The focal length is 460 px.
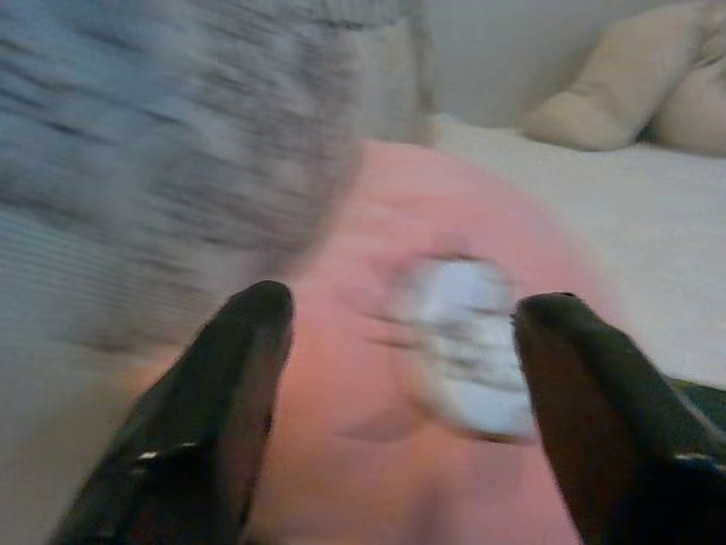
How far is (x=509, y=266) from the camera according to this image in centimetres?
25.0

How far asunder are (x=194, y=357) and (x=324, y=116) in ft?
0.705

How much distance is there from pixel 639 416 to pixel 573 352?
1.6 centimetres

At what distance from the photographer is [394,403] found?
16.7 cm

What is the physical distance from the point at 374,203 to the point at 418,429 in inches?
6.77

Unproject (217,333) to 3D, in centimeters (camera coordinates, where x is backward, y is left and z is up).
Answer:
(-7.6, 2.5, -1.0)

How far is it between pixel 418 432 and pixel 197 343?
111mm

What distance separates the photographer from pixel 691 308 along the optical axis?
52.1 centimetres

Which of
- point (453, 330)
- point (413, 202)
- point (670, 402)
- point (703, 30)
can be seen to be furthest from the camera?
point (703, 30)

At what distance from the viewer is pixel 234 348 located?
7.2 centimetres

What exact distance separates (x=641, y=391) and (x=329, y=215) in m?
0.207

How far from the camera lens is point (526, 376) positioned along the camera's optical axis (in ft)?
0.324

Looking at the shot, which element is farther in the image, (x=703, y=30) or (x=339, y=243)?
(x=703, y=30)

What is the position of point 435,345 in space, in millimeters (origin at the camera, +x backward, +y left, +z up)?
(-186, -27, -29)

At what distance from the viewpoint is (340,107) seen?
30.1cm

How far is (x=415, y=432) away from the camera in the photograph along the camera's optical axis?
165 mm

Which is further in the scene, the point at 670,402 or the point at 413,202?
the point at 413,202

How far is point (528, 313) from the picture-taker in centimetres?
9.7

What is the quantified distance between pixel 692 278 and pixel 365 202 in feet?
1.617

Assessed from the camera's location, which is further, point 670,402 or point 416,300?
point 416,300

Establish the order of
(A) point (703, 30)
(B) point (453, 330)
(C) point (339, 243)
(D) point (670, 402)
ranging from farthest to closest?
1. (A) point (703, 30)
2. (C) point (339, 243)
3. (B) point (453, 330)
4. (D) point (670, 402)

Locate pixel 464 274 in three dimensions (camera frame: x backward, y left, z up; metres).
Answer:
(-0.225, -0.047, 0.000)

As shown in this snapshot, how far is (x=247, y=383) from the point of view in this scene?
6.8cm
